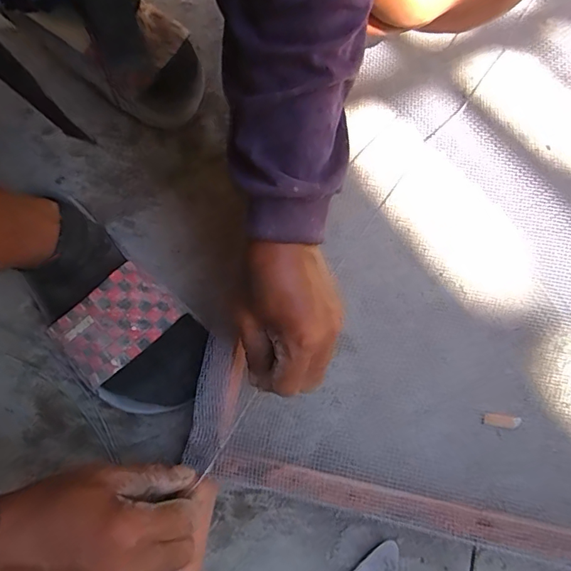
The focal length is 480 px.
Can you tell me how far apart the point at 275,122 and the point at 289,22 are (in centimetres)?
5.7

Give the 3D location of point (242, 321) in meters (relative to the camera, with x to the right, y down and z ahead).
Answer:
(-0.031, 0.026, 0.349)

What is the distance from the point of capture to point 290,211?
32.2cm

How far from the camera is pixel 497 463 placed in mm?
418

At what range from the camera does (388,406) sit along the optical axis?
444mm

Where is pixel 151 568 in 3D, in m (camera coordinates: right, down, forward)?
(-0.085, 0.179, 0.302)

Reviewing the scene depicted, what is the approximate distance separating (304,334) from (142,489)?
6.08 inches

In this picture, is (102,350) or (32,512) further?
(102,350)

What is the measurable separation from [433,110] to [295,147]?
0.239m

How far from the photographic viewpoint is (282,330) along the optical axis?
12.88 inches

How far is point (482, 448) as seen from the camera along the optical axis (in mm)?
423

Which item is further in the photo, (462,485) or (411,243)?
(411,243)

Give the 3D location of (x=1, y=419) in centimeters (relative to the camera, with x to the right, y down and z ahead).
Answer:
(-27.4, 12.9, 46.0)

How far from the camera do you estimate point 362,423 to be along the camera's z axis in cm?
44.1

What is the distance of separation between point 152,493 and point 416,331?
0.909ft

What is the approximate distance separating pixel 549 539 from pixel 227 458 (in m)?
0.250

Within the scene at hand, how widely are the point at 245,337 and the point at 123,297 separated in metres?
0.131

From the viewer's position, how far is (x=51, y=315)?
0.461 metres

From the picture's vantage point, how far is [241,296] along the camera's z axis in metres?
0.344

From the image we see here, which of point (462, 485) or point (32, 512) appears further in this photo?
point (462, 485)

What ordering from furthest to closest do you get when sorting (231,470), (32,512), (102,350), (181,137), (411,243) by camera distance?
(181,137) > (411,243) > (102,350) > (231,470) > (32,512)

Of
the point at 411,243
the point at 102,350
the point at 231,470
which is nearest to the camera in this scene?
the point at 231,470

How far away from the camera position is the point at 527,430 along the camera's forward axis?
42.8cm
